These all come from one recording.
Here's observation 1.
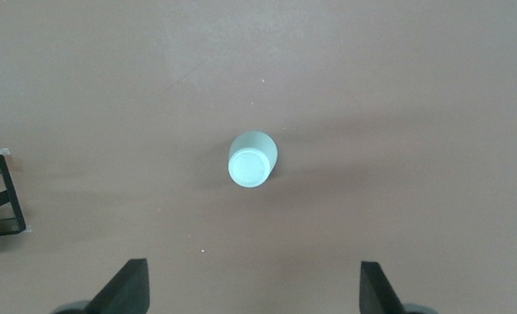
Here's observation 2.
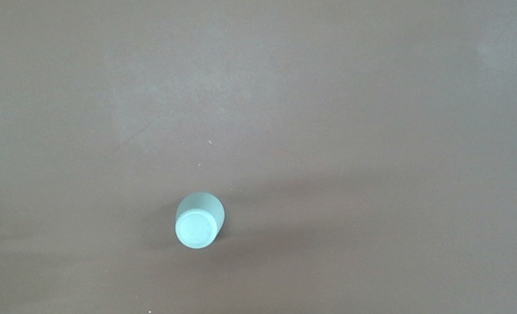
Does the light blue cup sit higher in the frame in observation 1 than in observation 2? Yes
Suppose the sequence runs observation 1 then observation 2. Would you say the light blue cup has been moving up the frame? No
